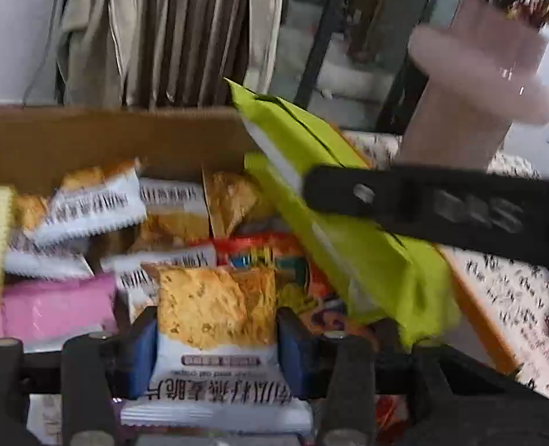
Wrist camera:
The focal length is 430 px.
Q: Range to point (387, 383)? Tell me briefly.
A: It's 94 mm away.
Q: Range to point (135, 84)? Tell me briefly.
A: It's 980 mm away.
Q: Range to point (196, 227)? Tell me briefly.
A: It's 264 mm away.
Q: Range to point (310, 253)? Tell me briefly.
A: It's 245 mm away.
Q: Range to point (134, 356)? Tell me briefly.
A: It's 95 mm away.
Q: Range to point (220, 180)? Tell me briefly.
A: It's 296 mm away.
